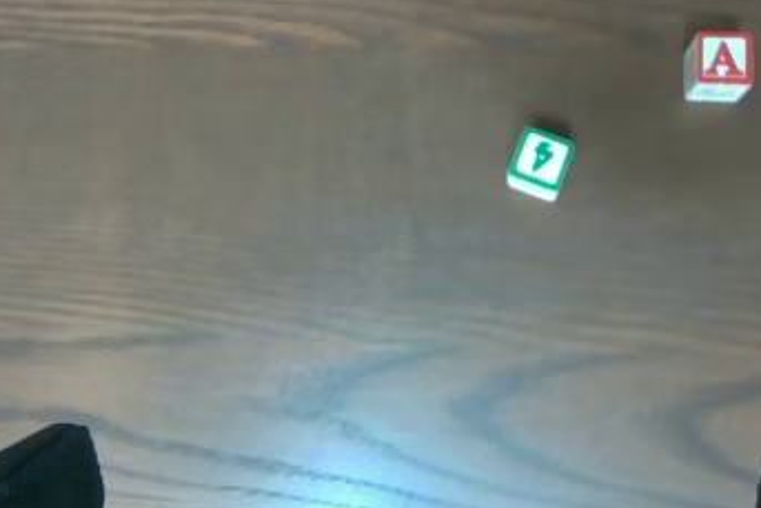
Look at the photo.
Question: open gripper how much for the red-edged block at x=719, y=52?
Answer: ~3.4cm.

